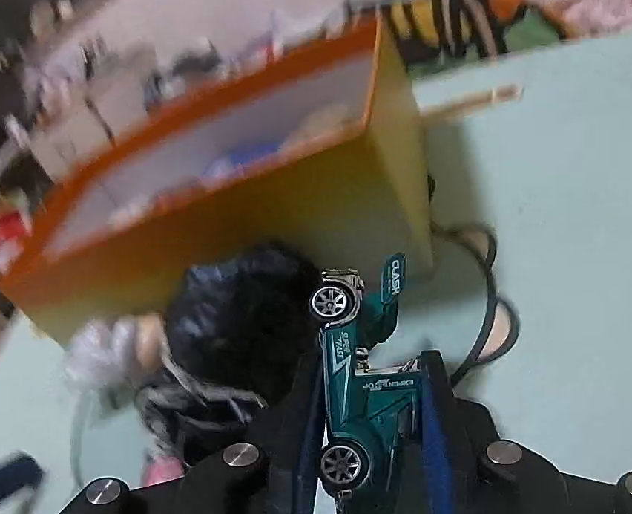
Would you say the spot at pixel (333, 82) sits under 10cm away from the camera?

no

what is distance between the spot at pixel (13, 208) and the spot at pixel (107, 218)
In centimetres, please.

154.0cm or so.

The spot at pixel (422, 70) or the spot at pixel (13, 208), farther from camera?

My answer is the spot at pixel (13, 208).

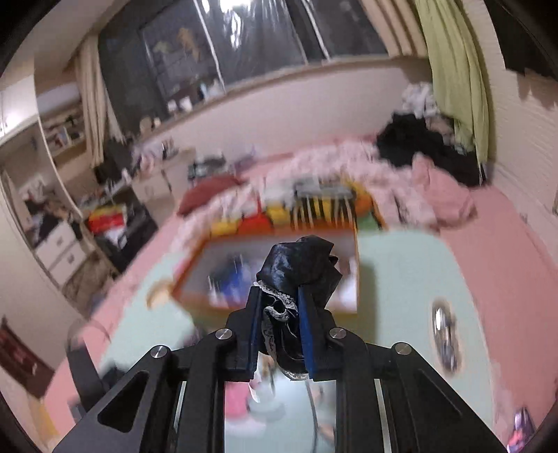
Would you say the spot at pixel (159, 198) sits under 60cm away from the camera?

no

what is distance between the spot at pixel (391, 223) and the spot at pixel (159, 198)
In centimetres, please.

146.4cm or so.

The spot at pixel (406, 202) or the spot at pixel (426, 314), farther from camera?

My answer is the spot at pixel (406, 202).

